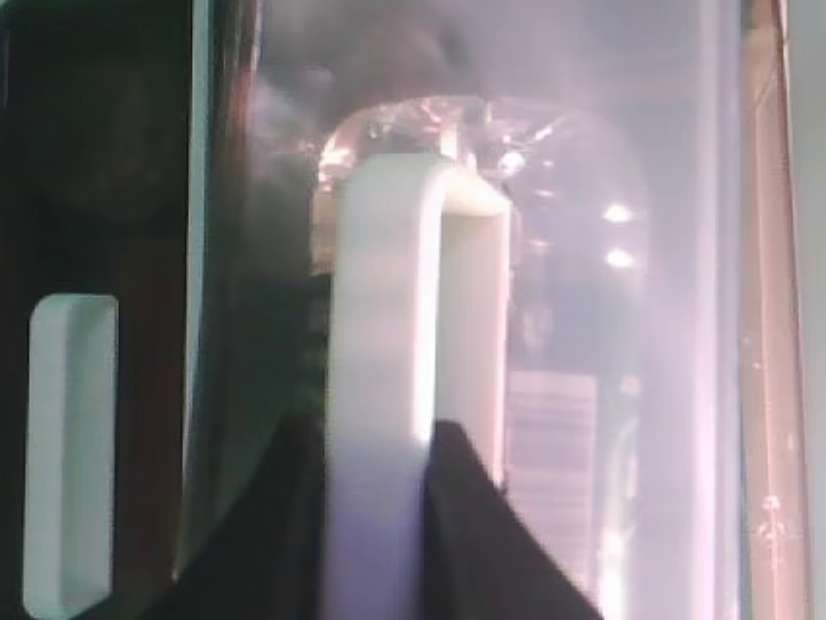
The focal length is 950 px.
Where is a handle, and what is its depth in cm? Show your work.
Pixel: (70, 416)
Edges: (66, 619), (74, 296)
Size in pixels = √((74 - 66)² + (619 - 296)²) = 323 px
Actual size ≈ 9.3 cm
Depth = focal length · actual size / size in pixels = 950 · 9.3 / 323 = 27.4 cm
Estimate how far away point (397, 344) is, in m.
0.104
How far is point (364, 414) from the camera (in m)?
0.102
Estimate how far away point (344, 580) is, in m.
0.098
